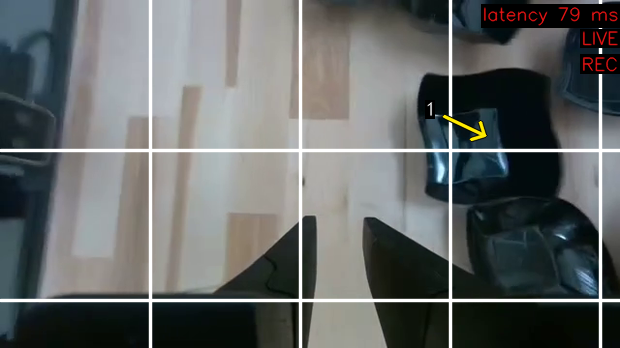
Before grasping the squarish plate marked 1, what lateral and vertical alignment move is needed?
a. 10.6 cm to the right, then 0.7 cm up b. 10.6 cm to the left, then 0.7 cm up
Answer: a.
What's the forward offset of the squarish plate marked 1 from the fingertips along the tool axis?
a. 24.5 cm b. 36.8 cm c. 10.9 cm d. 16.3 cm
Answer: c.
